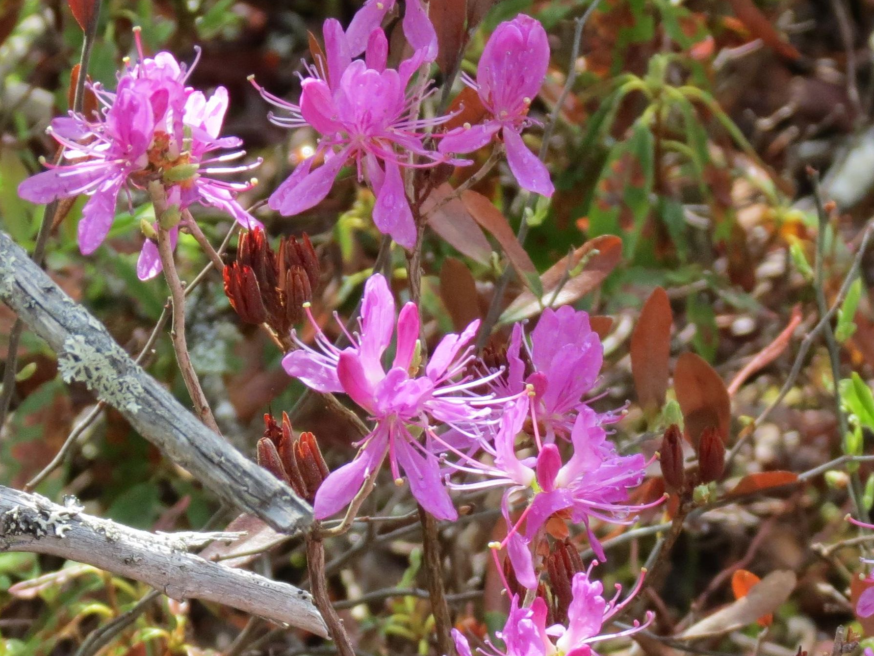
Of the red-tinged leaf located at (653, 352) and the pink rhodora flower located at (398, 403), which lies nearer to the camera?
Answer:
The pink rhodora flower.
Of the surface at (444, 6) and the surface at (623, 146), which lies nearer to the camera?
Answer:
The surface at (444, 6).
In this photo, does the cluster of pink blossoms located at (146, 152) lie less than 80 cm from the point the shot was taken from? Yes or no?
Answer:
Yes.
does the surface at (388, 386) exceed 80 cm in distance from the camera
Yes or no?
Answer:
No.
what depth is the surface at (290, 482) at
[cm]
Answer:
43.4 cm.
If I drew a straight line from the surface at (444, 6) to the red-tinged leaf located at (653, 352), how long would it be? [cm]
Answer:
8.3 cm.
